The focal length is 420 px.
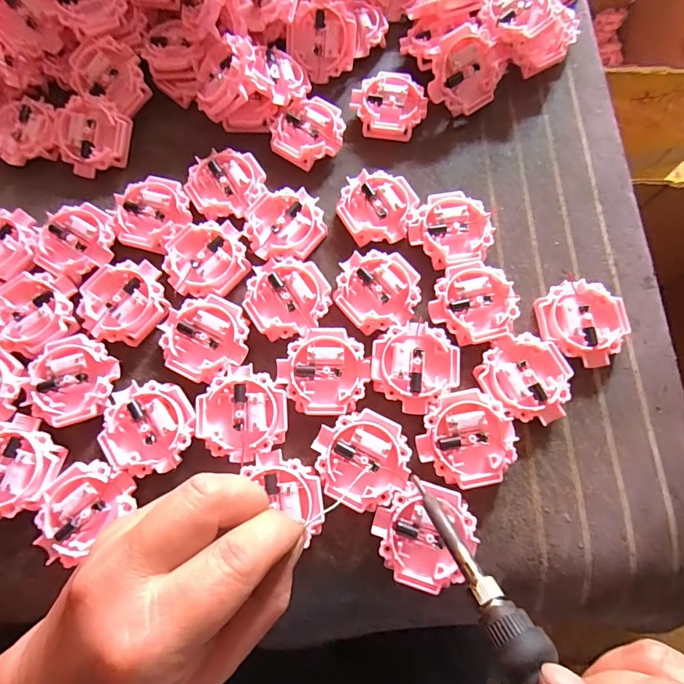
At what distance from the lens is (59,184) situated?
12.26 inches

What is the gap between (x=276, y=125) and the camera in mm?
305

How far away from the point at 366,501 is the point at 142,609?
12.3 cm

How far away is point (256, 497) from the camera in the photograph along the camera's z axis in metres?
0.18

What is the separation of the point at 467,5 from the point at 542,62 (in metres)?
0.07

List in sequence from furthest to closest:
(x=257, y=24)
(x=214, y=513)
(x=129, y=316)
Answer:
1. (x=257, y=24)
2. (x=129, y=316)
3. (x=214, y=513)

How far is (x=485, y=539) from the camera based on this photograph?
9.29 inches

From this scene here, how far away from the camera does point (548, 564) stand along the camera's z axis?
0.23m

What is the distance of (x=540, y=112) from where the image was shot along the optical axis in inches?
12.76

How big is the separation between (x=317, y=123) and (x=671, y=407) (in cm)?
29.9

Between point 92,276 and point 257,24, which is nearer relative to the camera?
point 92,276

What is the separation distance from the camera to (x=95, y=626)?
0.445 ft

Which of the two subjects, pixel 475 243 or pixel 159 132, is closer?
pixel 475 243

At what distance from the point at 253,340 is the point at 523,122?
26.3 cm

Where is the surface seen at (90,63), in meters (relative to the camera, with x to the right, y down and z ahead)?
(-0.181, -0.200, 0.302)

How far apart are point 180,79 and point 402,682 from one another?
462 mm

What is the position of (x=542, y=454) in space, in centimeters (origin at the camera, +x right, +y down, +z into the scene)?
(12.0, 6.7, 25.0)

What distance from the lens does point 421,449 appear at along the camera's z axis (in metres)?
0.24

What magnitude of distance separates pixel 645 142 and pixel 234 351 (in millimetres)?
751

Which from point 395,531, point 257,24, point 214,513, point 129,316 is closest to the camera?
point 214,513

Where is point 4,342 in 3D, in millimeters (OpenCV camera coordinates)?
(-208, 0, 259)

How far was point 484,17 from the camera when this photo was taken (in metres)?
0.31

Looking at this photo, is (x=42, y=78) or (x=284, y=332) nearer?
(x=284, y=332)
